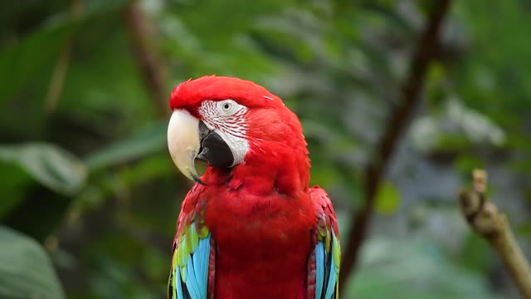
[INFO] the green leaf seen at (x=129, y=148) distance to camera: 160.7 cm.
